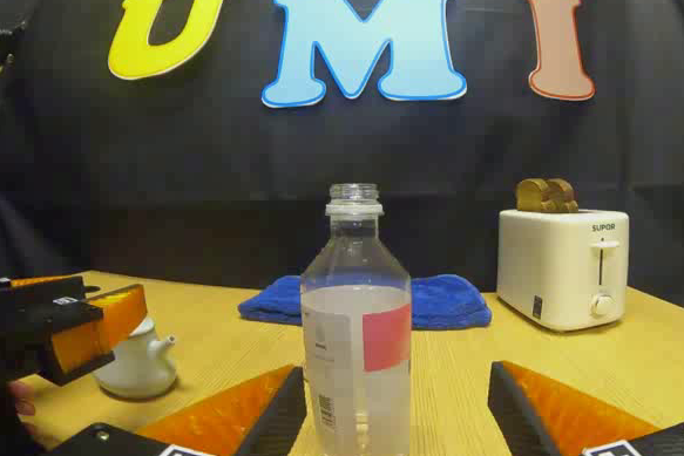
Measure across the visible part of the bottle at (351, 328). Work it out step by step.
Physical size ≈ 5.2 cm
Edge pixels: (303, 328), (410, 328)
Size in pixels = 410 - 303 = 107 px
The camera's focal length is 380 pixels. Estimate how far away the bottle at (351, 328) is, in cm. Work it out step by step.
Distance = focal length · physical size / size in pixels = 380 · 5.2 / 107 = 18.5 cm
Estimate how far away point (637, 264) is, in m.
0.585
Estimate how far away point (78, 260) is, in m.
0.634
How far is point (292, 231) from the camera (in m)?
0.616
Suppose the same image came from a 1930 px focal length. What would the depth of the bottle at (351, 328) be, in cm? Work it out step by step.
Distance = focal length · physical size / size in pixels = 1930 · 5.2 / 107 = 93.8 cm
